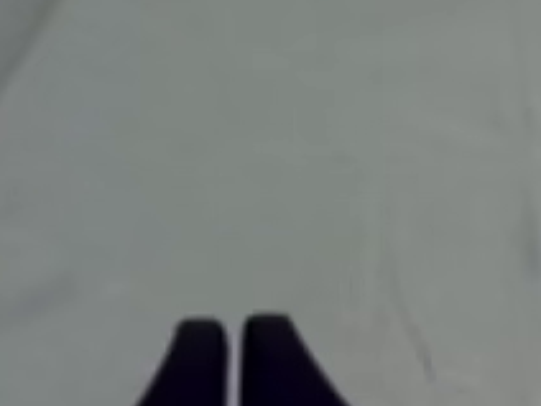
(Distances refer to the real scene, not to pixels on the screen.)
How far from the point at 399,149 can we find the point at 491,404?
12.8 cm

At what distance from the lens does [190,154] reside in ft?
1.294

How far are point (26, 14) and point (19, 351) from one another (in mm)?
170

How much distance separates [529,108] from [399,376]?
19.6 centimetres

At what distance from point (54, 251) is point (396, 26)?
0.236 m

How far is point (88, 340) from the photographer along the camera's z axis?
1.061 feet

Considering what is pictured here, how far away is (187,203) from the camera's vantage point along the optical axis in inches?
14.84

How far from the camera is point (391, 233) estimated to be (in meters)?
0.400

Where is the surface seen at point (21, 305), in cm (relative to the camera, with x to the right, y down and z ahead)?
(-8.3, 3.5, 32.4)

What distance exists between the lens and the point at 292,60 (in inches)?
17.88

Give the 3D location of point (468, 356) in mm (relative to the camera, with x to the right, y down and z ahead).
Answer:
(76, 59, 371)

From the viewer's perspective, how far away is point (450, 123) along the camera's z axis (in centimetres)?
46.1

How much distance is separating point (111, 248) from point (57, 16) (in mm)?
128

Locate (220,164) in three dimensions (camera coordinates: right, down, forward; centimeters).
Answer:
(-2.0, -1.5, 39.5)

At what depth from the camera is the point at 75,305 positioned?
33.1 cm

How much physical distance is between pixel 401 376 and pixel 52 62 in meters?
0.191

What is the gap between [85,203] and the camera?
1.187 ft

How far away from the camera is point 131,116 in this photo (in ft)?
1.308
